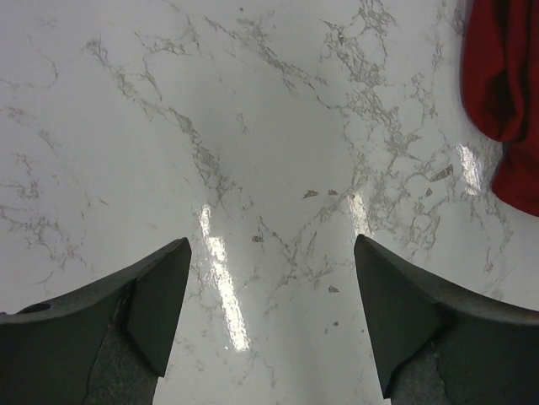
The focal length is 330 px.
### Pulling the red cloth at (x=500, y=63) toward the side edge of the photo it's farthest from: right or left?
left

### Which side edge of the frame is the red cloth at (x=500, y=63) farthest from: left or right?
left

